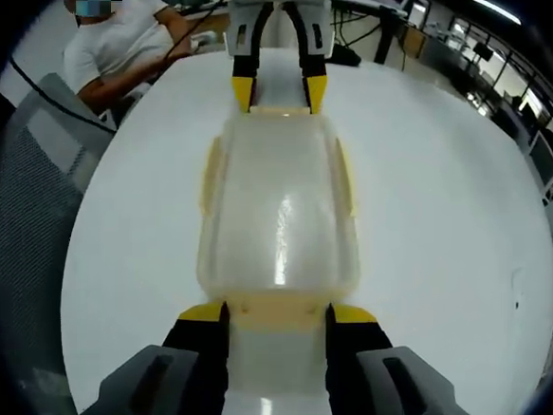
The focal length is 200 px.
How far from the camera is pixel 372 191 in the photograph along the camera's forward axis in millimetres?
159

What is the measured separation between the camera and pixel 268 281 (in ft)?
0.401

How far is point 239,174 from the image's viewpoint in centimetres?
16.3

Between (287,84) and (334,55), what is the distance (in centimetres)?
14.5

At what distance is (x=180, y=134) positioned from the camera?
0.191m

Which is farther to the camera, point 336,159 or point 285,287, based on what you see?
point 336,159

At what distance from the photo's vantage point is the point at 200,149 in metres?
0.180

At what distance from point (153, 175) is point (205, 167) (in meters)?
0.058

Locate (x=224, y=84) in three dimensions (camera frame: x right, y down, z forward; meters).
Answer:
(-0.072, -0.173, 0.238)

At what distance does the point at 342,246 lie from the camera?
13.6 centimetres

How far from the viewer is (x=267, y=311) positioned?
0.370 feet

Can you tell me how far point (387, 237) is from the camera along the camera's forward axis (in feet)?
0.462

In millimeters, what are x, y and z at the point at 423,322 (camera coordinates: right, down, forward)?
(117, 89, 108)

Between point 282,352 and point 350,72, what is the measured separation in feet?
1.254

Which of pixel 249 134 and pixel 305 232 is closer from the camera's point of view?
pixel 305 232

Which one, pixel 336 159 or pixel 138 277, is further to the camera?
pixel 336 159

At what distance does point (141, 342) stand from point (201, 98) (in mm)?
274
